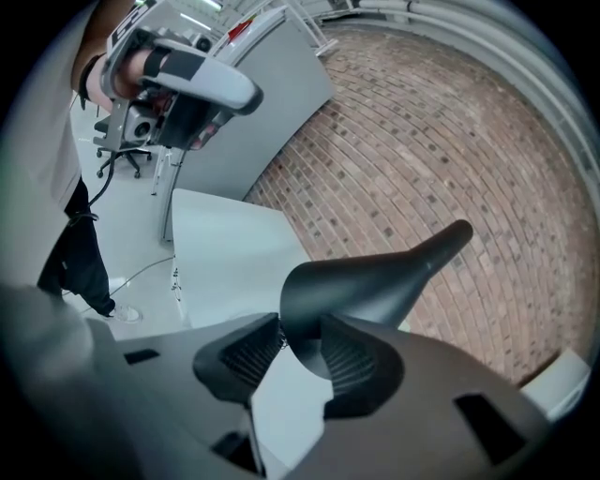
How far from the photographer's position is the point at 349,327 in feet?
0.25

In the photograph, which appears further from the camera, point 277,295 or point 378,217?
point 378,217

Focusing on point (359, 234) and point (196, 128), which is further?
point (359, 234)

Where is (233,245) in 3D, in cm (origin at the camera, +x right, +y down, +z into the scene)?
(-24.0, 1.3, 47.7)

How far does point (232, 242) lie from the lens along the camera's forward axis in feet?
1.58

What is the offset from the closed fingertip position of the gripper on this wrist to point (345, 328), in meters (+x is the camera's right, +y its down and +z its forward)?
(0.034, 0.001, -0.030)

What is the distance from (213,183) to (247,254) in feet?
1.89

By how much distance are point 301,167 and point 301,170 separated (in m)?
0.02

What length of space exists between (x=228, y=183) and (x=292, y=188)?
418mm

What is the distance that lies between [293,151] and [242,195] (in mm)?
481

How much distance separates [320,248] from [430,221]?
53.1 cm

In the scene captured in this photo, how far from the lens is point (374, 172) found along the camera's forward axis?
575mm

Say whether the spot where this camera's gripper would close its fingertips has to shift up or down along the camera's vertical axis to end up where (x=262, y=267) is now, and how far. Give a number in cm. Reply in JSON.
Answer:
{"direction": "down", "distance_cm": 4.6}

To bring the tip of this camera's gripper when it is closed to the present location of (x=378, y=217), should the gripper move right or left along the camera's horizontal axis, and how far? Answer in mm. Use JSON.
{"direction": "right", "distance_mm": 351}

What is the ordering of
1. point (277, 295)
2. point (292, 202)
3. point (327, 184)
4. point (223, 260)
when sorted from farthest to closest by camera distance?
point (292, 202) → point (327, 184) → point (277, 295) → point (223, 260)

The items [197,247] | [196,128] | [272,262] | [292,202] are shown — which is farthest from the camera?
[292,202]

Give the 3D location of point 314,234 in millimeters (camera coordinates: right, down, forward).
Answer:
(73, -36, 762)

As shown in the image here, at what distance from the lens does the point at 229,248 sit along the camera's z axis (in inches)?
17.88

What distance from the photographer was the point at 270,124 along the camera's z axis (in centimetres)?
61.5

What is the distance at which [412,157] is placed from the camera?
0.47 metres

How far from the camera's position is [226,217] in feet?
1.71

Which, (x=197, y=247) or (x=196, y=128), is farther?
(x=197, y=247)

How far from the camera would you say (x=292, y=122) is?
664 millimetres

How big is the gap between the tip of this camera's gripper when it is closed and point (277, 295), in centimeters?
42.1

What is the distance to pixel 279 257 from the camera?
620mm

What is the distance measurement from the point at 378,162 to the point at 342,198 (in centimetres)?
24.2

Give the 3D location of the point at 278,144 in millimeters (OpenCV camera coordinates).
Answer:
(-135, -592, 762)
